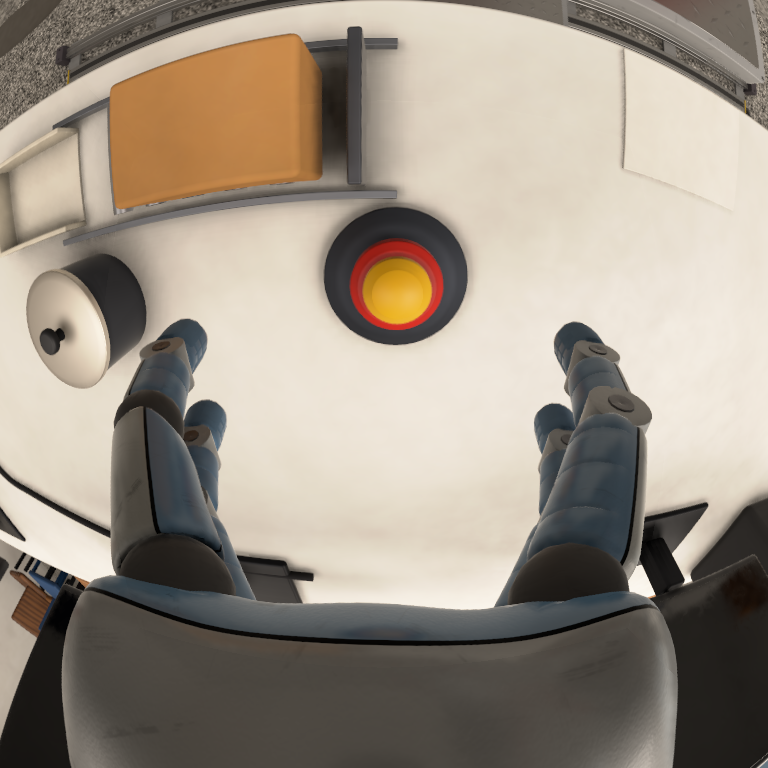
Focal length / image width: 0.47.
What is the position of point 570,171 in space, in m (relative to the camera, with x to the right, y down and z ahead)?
(0.164, -0.187, 0.250)

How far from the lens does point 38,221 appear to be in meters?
0.249

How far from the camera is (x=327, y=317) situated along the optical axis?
32.7 centimetres

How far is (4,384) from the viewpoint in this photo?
36.9 centimetres

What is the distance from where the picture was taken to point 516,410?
0.379 m

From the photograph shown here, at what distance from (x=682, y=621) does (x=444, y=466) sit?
1.731 feet

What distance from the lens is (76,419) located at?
39.8cm

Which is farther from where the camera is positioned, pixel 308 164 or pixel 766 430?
pixel 766 430

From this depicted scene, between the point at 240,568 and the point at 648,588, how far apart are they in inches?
43.59

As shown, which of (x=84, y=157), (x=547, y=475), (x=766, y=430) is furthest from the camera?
(x=766, y=430)

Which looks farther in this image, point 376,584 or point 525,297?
point 376,584

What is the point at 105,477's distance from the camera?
459 mm

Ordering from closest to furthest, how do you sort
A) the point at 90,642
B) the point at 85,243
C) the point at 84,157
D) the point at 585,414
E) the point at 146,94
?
the point at 90,642, the point at 585,414, the point at 146,94, the point at 84,157, the point at 85,243

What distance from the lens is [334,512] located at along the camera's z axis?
0.468 m

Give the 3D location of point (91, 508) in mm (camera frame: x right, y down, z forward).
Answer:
(-571, 243, 512)

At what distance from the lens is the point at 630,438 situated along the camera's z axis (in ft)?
0.204

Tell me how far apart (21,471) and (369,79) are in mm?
926

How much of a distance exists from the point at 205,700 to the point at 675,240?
1.462 feet

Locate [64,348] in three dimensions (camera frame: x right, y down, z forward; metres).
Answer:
(-0.312, -0.035, 0.254)

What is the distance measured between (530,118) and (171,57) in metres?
0.326

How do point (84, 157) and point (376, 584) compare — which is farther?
point (376, 584)

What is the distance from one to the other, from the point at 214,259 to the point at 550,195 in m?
0.309

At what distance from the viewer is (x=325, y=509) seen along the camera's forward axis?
465mm
